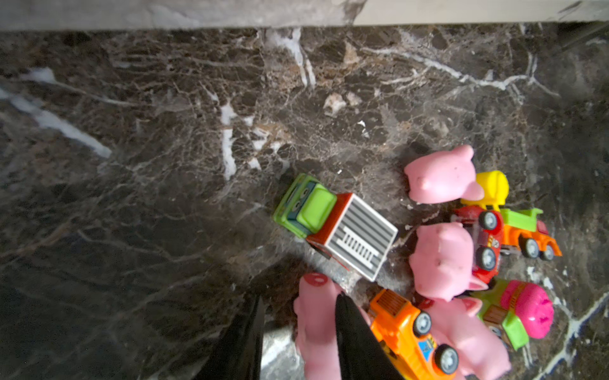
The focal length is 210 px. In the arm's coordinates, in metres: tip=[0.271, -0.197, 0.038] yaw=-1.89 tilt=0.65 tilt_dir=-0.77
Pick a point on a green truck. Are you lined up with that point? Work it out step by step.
Green truck: pixel (336, 227)
Going straight down, the gripper lands at: (284, 285)
Offset right in the picture ≈ 0.013 m
Offset up in the picture ≈ 0.033 m
Picture right, in the arm's axes = (cos(yaw), sin(yaw)) = (cos(-1.89), sin(-1.89)) = (-0.314, -0.949)
Picture up, in the arm's axes = (-sin(yaw), cos(yaw)) = (0.949, -0.314)
Move = offset right * picture right + offset up * picture up = 0.013 * (-0.314, -0.949) + 0.033 * (0.949, -0.314) = (0.027, -0.023) m
Goal = tip + move = (0.271, -0.197) + (0.027, -0.023) = (0.298, -0.220) m
Length of the move = sqrt(0.027^2 + (-0.023)^2) = 0.035 m
Lined up (within 0.02 m)? 0.035 >= 0.02, so no
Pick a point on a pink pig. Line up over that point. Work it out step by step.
Pink pig: pixel (317, 332)
Going straight down, the gripper lands at: (284, 285)
Offset right in the picture ≈ 0.008 m
Offset up in the picture ≈ -0.010 m
Picture right, in the arm's axes = (cos(yaw), sin(yaw)) = (cos(-1.89), sin(-1.89)) = (-0.314, -0.949)
Picture up, in the arm's axes = (-sin(yaw), cos(yaw)) = (0.949, -0.314)
Move = offset right * picture right + offset up * picture up = 0.008 * (-0.314, -0.949) + (-0.010) * (0.949, -0.314) = (-0.012, -0.004) m
Goal = tip + move = (0.271, -0.197) + (-0.012, -0.004) = (0.259, -0.201) m
Length of the move = sqrt((-0.012)^2 + (-0.004)^2) = 0.013 m
Lined up before the move (within 0.02 m)? 0.013 < 0.02, so yes
